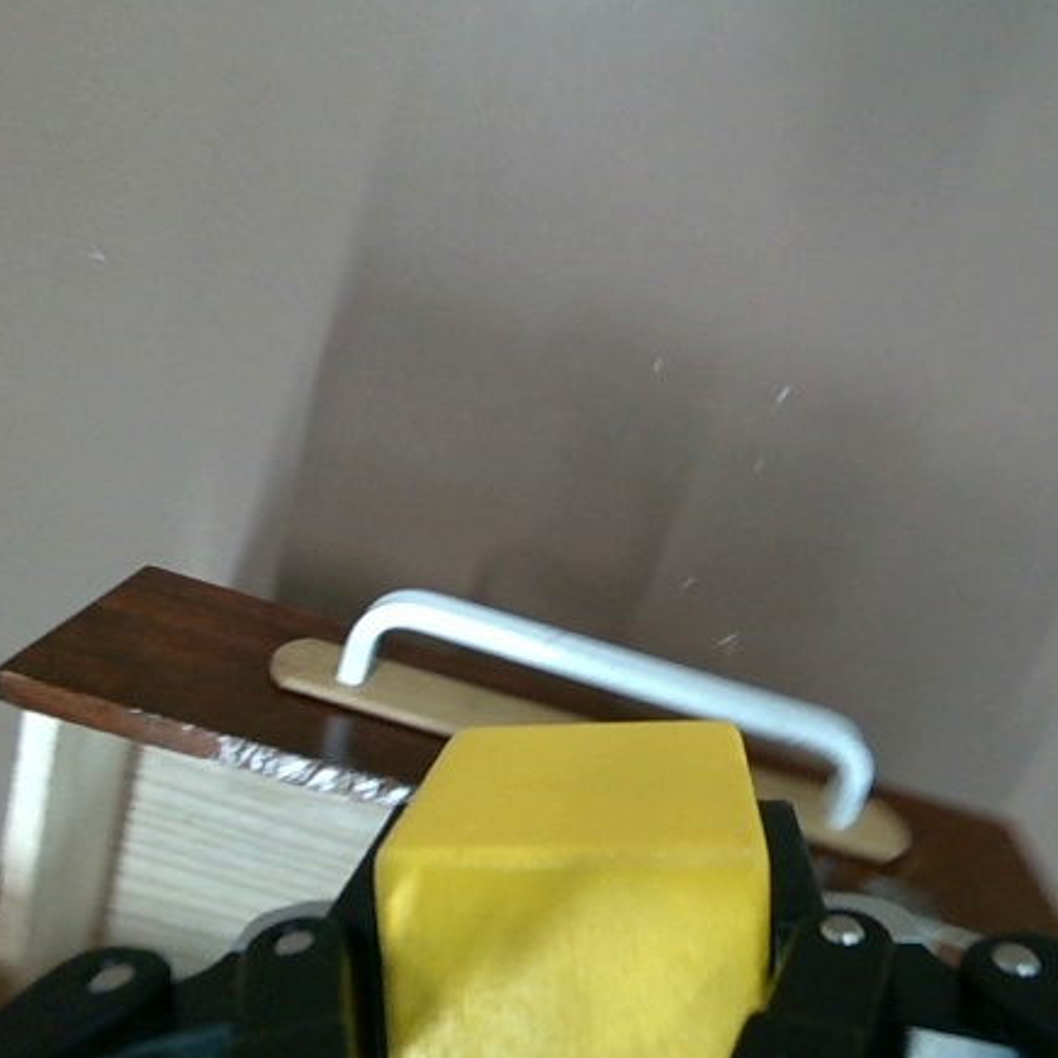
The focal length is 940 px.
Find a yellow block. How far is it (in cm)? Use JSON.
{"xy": [570, 874], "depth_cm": 11.8}
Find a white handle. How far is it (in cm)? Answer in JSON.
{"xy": [808, 728], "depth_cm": 28.1}
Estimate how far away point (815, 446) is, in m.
0.407
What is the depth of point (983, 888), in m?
0.289
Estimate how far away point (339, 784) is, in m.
0.245
